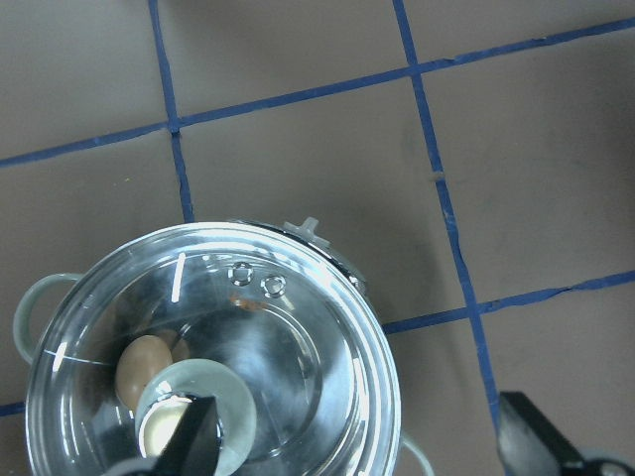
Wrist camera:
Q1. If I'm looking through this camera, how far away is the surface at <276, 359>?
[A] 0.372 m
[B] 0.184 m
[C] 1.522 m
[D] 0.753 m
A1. A

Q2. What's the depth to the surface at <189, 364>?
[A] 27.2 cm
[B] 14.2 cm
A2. A

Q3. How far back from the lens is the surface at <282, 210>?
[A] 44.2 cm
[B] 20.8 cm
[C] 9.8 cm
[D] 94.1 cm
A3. A

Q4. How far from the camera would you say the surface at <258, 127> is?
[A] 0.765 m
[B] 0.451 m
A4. B

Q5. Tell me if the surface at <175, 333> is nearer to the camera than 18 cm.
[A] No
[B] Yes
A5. A

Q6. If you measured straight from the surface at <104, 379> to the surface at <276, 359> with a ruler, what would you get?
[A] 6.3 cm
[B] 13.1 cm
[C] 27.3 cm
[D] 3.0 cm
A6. B

